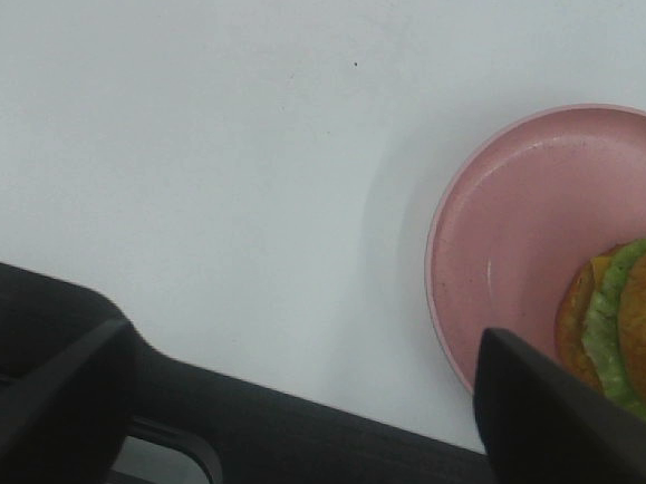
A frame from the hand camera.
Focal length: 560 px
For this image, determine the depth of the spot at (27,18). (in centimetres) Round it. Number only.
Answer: 34
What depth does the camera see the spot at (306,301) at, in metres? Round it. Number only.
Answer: 0.32
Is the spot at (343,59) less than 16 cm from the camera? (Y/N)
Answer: N.
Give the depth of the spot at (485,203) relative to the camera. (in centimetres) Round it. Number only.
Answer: 34
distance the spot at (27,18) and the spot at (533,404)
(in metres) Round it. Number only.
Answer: 0.36
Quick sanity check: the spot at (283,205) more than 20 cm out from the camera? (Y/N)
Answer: Y.
